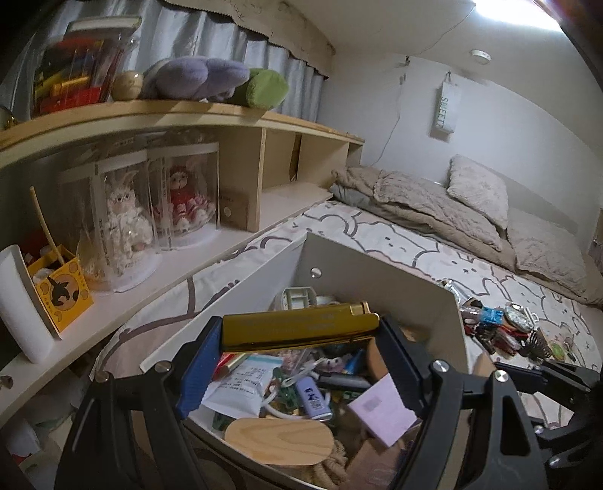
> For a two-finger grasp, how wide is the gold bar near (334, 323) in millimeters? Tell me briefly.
19 mm wide.
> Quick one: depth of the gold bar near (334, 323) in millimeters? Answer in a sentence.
I'd estimate 107 mm.
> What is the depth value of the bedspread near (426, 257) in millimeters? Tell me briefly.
Depth: 680 mm.
